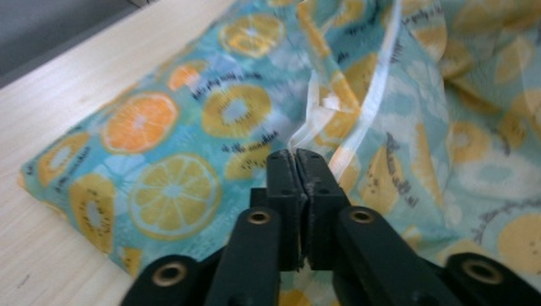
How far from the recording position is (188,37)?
31.3cm

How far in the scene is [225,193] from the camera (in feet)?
0.567

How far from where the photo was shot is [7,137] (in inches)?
9.86

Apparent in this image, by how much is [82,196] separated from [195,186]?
70mm

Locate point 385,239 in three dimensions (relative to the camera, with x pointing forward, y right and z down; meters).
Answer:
(0.060, 0.025, 0.019)

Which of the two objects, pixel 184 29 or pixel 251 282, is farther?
pixel 184 29

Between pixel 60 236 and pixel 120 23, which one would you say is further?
pixel 120 23

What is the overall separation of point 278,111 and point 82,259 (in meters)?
0.170

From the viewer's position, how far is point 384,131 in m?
0.148

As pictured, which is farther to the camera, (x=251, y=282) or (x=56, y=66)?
(x=56, y=66)

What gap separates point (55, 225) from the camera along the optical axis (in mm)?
204

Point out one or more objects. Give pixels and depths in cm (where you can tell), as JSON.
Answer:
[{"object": "bag", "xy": [172, 191], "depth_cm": 16.9}, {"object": "clear strap", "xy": [377, 89]}]

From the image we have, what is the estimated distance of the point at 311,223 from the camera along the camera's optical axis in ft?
0.251

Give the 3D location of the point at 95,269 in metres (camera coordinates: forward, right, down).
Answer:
(0.185, -0.118, 0.079)

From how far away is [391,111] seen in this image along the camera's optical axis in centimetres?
15.7

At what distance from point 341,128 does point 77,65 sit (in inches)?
11.86

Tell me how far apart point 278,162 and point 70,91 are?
0.916 feet

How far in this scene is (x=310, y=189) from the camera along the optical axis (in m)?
0.080
